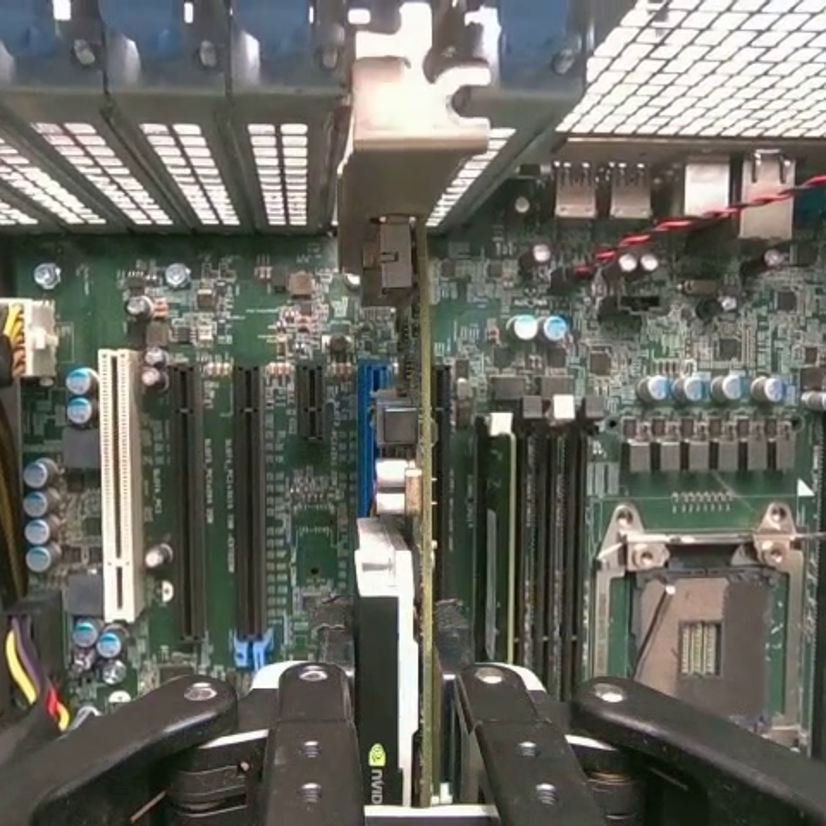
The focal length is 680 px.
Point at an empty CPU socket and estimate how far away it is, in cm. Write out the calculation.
Pixel: (694, 628)
Endpoints: (596, 621), (801, 621)
Span in pixels = 801 - 596 = 205 px
Real span ~ 7.6 cm
Depth = focal length * real span / span in pixels = 680 * 7.6 / 205 = 25.2 cm
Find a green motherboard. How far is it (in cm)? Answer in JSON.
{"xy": [246, 431], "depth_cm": 22.0}
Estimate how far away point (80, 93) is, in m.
0.115
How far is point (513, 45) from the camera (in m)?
0.112
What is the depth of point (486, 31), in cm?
11.6
